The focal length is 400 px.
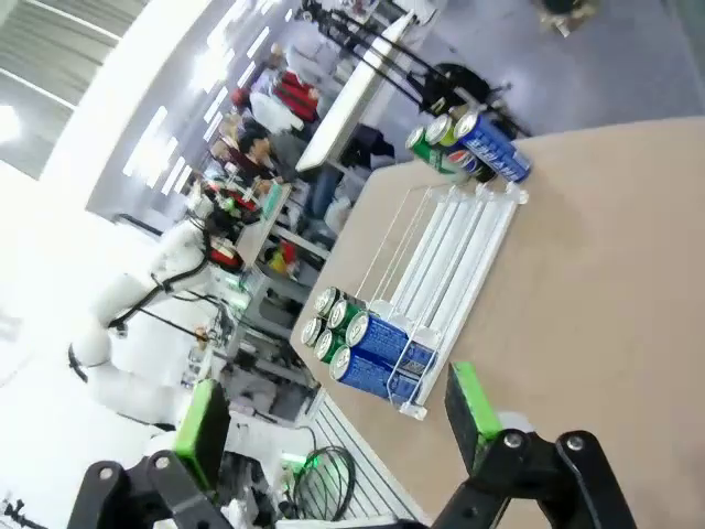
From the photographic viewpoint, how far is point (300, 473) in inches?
38.84

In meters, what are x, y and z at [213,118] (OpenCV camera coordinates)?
(-1.791, -1.985, 4.657)

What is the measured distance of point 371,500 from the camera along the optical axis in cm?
76.1

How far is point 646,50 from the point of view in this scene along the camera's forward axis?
1363 millimetres

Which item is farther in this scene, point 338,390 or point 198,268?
point 198,268

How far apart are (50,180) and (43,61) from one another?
136.0 cm

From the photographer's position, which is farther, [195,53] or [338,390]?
[195,53]

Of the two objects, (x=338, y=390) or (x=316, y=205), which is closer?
(x=338, y=390)

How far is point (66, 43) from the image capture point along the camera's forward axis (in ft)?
9.70

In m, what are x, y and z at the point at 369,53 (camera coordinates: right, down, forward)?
(0.079, -1.076, 1.757)

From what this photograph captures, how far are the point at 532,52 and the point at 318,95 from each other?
317.4 centimetres

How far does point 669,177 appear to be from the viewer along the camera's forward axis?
1.171 ft

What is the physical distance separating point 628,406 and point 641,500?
9.7 cm

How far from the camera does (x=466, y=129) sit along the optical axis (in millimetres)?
556

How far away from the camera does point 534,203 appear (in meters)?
0.55

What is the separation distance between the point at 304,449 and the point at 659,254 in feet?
3.21

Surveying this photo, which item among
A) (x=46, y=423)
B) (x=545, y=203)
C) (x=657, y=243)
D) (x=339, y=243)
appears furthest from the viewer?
(x=46, y=423)

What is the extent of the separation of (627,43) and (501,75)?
3.561ft

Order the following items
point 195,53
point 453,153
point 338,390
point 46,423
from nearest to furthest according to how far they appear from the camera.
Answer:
point 453,153, point 338,390, point 46,423, point 195,53

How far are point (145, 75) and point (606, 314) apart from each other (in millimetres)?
4469

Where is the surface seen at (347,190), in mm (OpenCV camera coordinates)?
(-45, -651, 3076)

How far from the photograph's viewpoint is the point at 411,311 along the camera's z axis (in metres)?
0.70

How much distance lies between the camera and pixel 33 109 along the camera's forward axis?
2988mm
